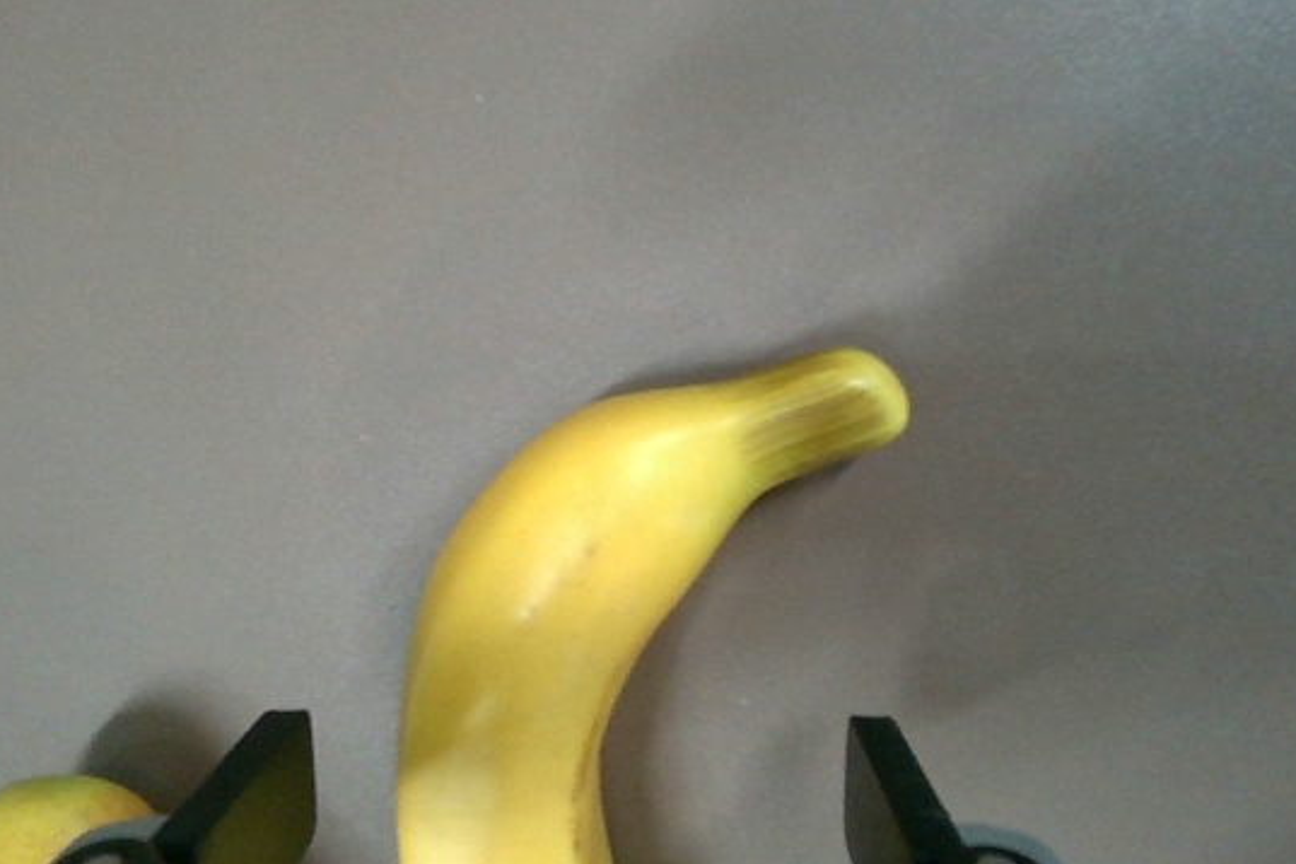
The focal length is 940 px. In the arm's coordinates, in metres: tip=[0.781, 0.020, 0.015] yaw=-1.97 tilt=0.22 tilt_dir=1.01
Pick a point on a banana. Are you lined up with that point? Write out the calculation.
Banana: at (556, 643)
Going straight down, the gripper lands at: (579, 767)
Error right in the image ~ 0.002 m
Error up in the image ~ 0.028 m
Image right, in the arm's axes = (cos(yaw), sin(yaw)) = (cos(-1.97), sin(-1.97)) = (-0.389, -0.921)
Image up, in the arm's axes = (-sin(yaw), cos(yaw)) = (0.921, -0.389)
Move = error right * image right + error up * image up = 0.002 * (-0.389, -0.921) + 0.028 * (0.921, -0.389) = (0.025, -0.013) m
New position = tip + move = (0.781, 0.020) + (0.025, -0.013) = (0.806, 0.007) m
Length of the move = sqrt(0.025**2 + (-0.013)**2) = 0.028 m
Lined up (within 0.02 m)? 0.028 >= 0.02, so no
